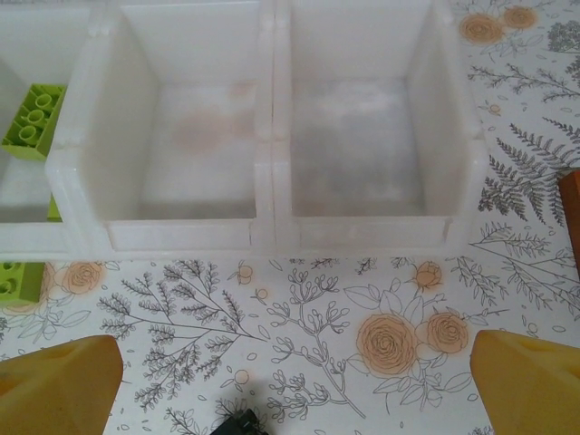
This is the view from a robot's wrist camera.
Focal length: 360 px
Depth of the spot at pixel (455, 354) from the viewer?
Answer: 22.8 cm
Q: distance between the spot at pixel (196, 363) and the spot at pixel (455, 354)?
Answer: 17.0 cm
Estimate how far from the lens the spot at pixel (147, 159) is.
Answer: 28.8 cm
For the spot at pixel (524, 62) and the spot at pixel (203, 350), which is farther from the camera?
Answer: the spot at pixel (524, 62)
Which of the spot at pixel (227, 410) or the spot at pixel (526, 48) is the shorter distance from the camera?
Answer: the spot at pixel (227, 410)
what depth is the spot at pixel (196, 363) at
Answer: 23.2 cm
